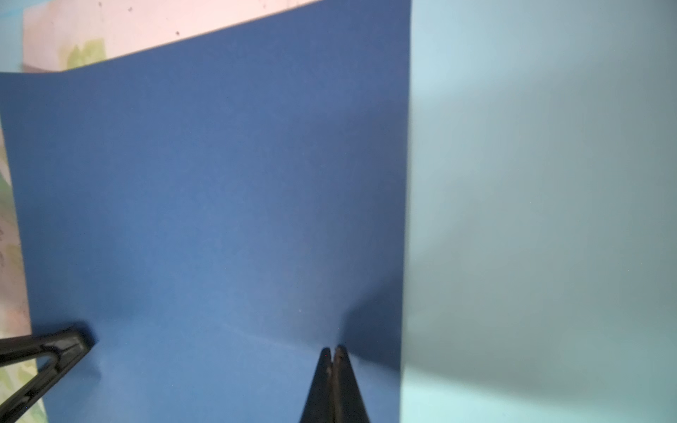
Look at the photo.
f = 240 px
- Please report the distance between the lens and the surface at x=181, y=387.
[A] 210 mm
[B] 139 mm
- [B]
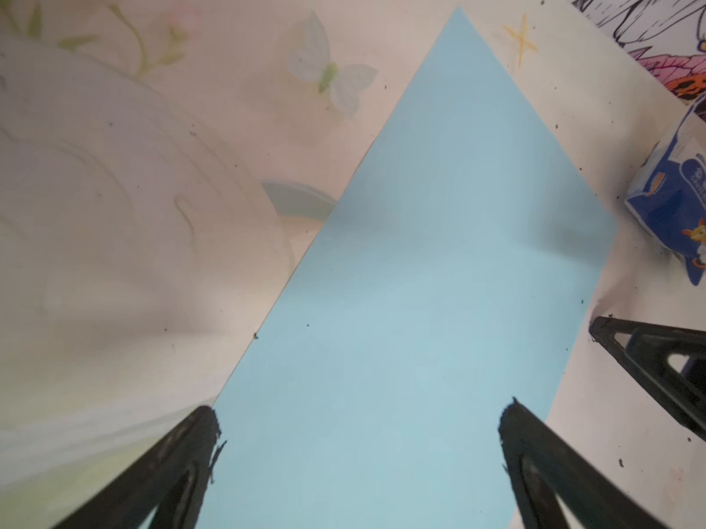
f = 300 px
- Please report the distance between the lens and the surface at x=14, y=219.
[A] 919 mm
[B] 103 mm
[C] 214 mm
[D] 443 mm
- [B]
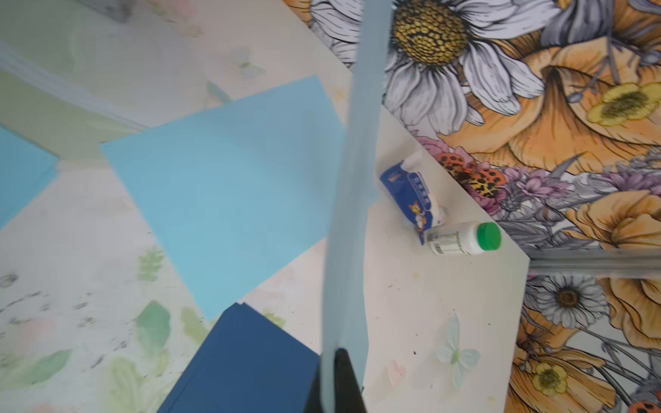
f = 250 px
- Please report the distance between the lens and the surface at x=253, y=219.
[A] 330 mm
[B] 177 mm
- [A]
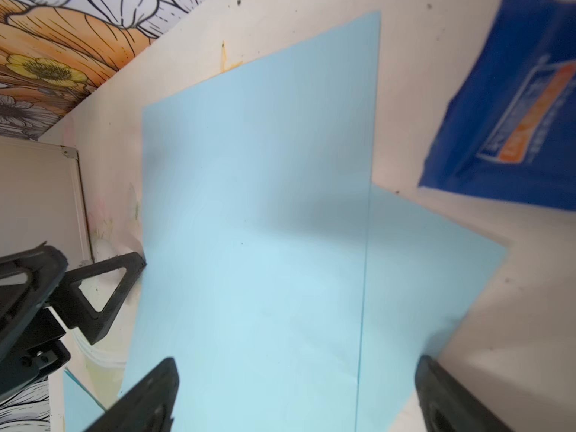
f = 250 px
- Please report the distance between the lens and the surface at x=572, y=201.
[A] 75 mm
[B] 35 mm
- [A]
